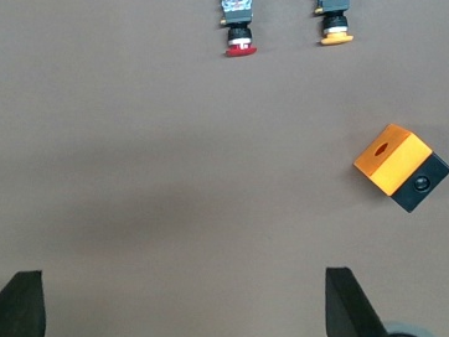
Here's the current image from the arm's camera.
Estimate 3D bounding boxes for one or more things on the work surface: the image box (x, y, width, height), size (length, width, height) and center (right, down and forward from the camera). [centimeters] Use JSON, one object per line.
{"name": "yellow push button switch", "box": [353, 124, 80, 72], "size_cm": [7.1, 4.4, 7.6], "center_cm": [19.7, -1.7, 58.7]}

